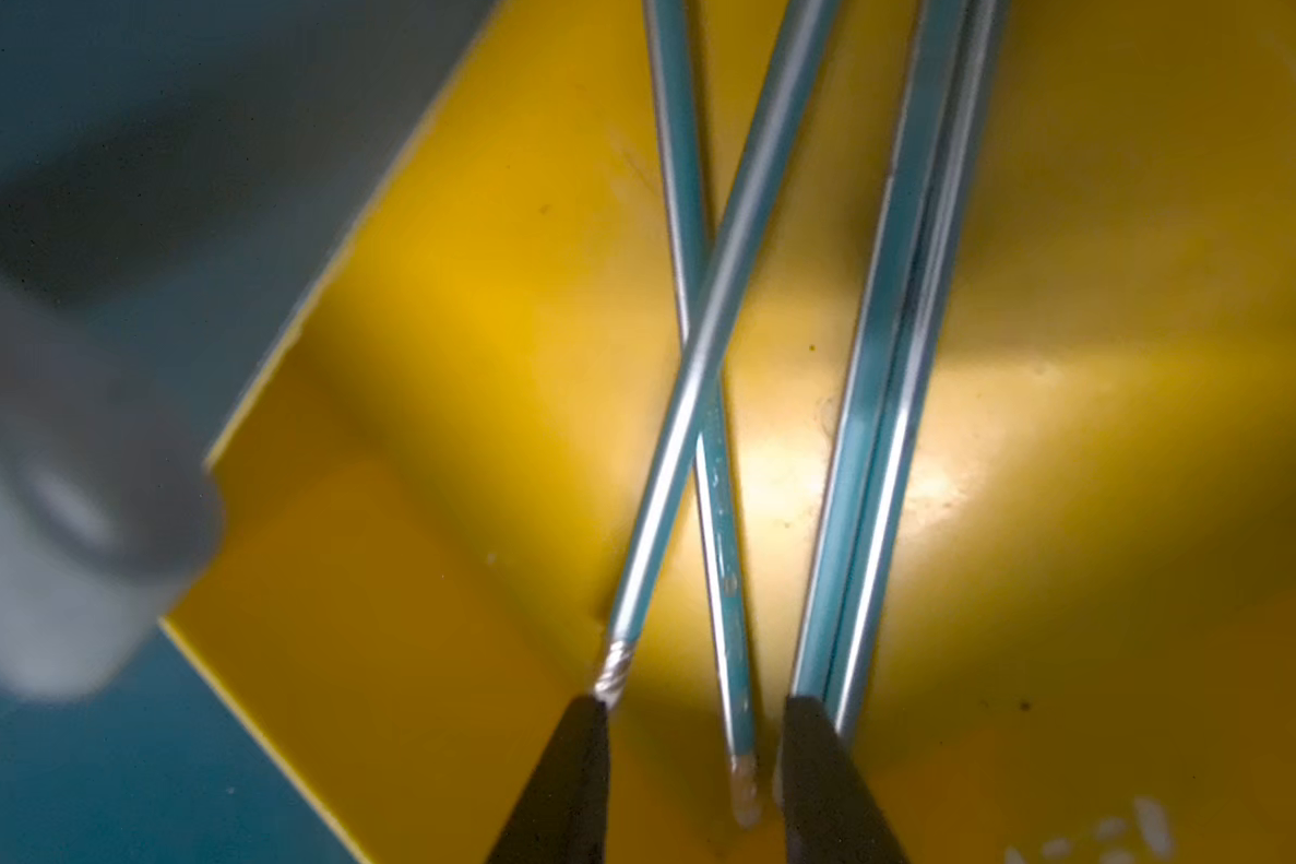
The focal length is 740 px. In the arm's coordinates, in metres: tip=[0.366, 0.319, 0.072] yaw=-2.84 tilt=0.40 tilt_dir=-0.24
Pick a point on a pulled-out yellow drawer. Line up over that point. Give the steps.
Pulled-out yellow drawer: at (1222, 395)
Where the gripper would land: (801, 549)
Error right in the picture ≈ 0.065 m
Error up in the picture ≈ 0.037 m
Picture right, in the arm's axes = (cos(yaw), sin(yaw)) = (cos(-2.84), sin(-2.84)) = (-0.955, -0.297)
Picture up, in the arm's axes = (-sin(yaw), cos(yaw)) = (0.297, -0.955)
Move = error right × picture right + error up × picture up = 0.065 × (-0.955, -0.297) + 0.037 × (0.297, -0.955) = (-0.051, -0.055) m
Target = tip + move = (0.366, 0.319) + (-0.051, -0.055) = (0.315, 0.264) m
Length of the move = √((-0.051)² + (-0.055)²) = 0.075 m
Lined up to begin with (within 0.02 m)? 0.075 ≥ 0.02, so no
